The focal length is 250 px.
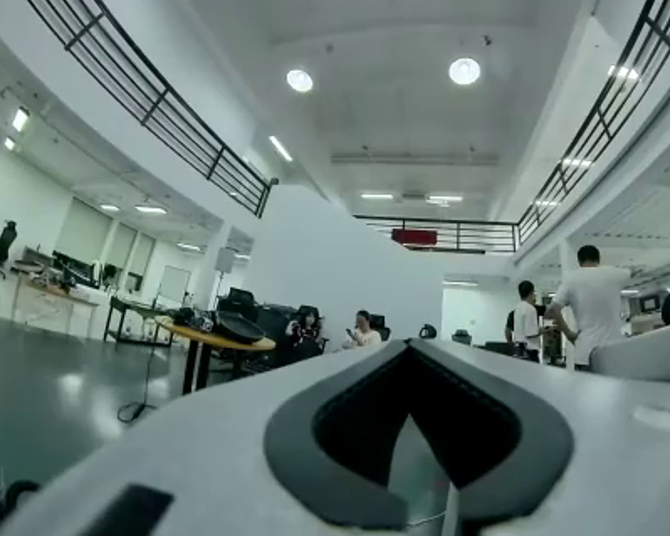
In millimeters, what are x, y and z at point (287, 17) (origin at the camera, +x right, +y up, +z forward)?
(-1267, 4819, 3663)

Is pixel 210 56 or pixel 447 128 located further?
pixel 447 128

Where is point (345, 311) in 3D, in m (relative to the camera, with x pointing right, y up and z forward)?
(0.156, -0.733, 4.317)

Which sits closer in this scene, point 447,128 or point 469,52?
point 469,52

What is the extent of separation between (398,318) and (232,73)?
554.6 cm

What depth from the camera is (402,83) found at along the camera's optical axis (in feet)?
14.956

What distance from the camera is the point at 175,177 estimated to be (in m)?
3.658

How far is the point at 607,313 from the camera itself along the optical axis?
125.4 cm

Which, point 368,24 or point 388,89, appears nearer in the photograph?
point 368,24

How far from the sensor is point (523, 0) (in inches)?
76.92

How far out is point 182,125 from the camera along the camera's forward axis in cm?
370.8

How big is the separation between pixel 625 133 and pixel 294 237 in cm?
517.9

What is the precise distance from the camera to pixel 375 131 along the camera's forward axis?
632.0cm

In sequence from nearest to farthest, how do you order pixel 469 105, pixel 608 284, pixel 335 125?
pixel 608 284, pixel 469 105, pixel 335 125

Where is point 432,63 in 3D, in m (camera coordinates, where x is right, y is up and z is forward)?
(1.802, 4.164, 3.831)

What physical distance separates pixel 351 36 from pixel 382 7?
88.6cm

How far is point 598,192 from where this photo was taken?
174.7 cm

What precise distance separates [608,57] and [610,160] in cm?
366.0

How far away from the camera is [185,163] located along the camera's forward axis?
376.5 cm

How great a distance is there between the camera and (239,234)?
537.2 centimetres

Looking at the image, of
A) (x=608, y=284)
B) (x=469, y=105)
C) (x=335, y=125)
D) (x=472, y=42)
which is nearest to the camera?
(x=608, y=284)

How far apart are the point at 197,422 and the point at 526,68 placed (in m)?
6.252

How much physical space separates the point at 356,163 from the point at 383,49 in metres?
4.052
